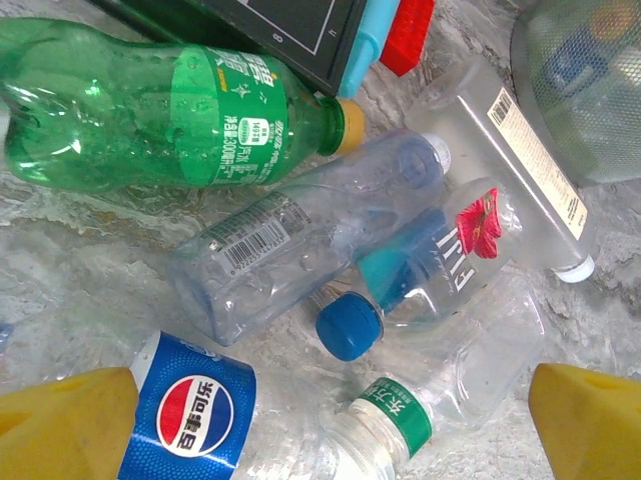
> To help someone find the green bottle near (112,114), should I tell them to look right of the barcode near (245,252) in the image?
no
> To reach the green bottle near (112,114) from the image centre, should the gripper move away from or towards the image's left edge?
towards
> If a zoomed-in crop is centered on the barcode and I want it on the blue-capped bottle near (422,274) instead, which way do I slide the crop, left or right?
right
